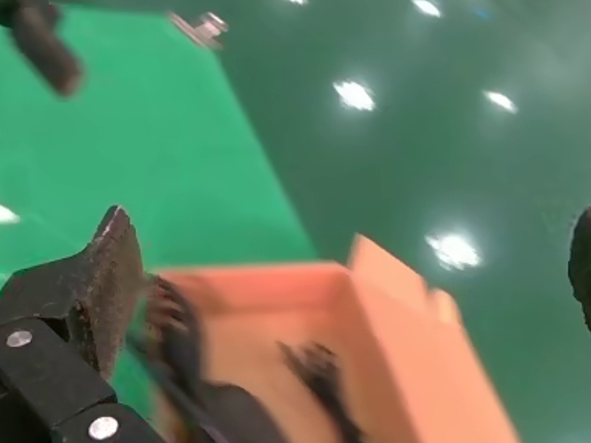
Question: Estimate how far from the lens pixel <472, 400> is.
Answer: 65.8 centimeters

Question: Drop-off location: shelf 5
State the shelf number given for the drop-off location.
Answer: The drop-off location is shelf 5.

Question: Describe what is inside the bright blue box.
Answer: The box is orange, not blue; it holds blurry dark objects.

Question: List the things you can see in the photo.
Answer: I can see an open orange box with blurry dark objects inside, black gripper fingers, a bright green surface, a shiny dark green floor with light reflections, and blurry items at the upper left.

Question: Need depth of pixel <51, 144> from the camera.
Answer: 68.5 centimeters

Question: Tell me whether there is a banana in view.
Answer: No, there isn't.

